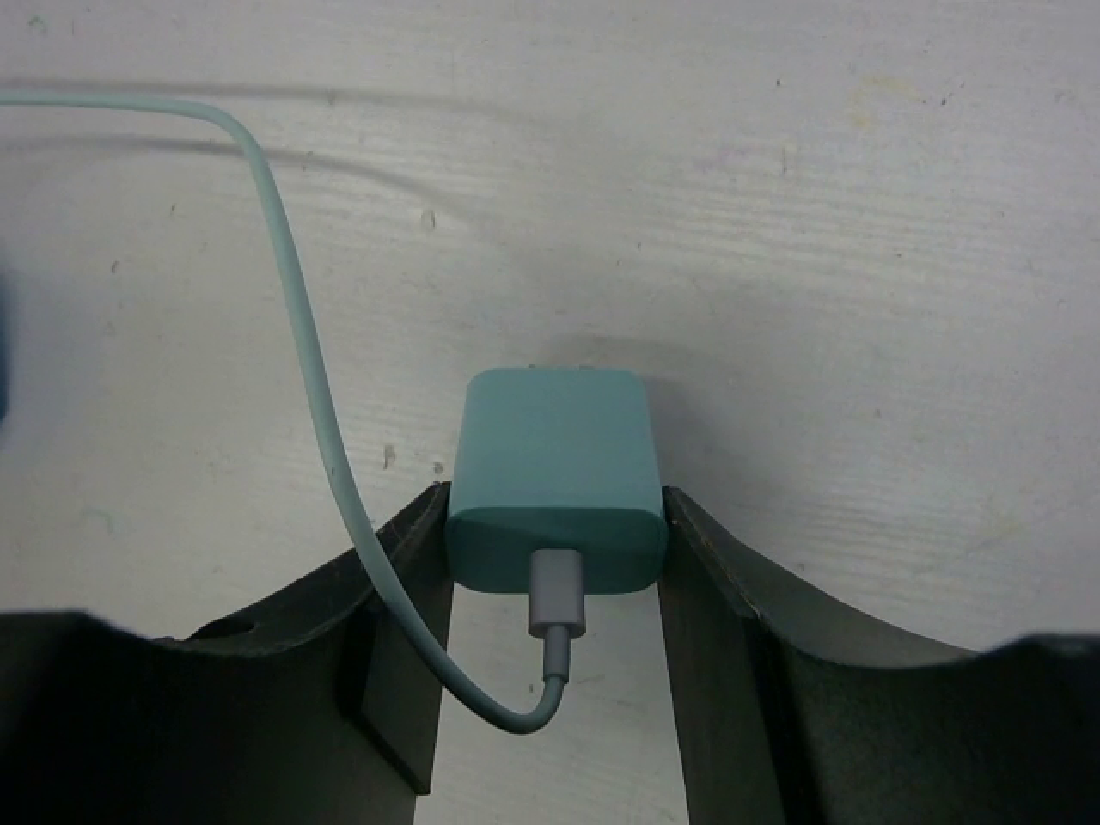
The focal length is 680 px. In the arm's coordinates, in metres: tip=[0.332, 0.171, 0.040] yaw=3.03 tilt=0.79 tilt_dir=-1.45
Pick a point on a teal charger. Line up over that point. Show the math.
Teal charger: at (556, 464)
Going straight down, the gripper lands at: (557, 504)
Gap right in the image ≈ 0.004 m
Gap up in the image ≈ 0.011 m
Image right, in the arm's axes = (cos(yaw), sin(yaw)) = (cos(3.03), sin(3.03)) = (-0.994, 0.111)
Image up, in the arm's axes = (-sin(yaw), cos(yaw)) = (-0.111, -0.994)
Move = gap right × image right + gap up × image up = 0.004 × (-0.994, 0.111) + 0.011 × (-0.111, -0.994) = (-0.005, -0.010) m
Target = tip + move = (0.332, 0.171) + (-0.005, -0.010) = (0.327, 0.161) m
Length of the move = √((-0.005)² + (-0.010)²) = 0.011 m
Lined up to begin with (within 0.02 m)? 0.011 < 0.02, so yes
